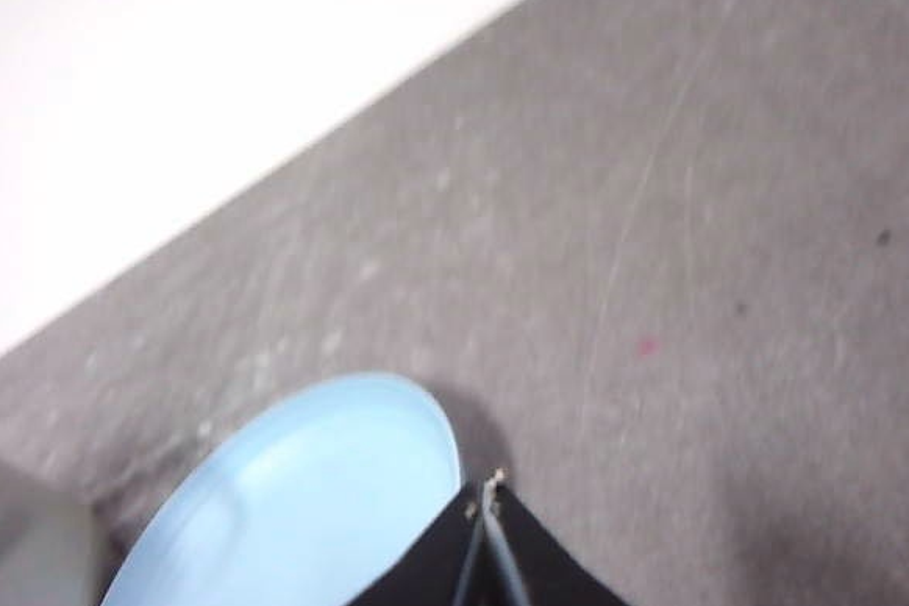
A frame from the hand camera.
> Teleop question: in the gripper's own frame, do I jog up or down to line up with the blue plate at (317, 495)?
Down.
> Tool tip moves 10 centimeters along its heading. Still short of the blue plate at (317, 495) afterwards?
Yes.
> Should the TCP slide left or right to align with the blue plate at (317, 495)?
left
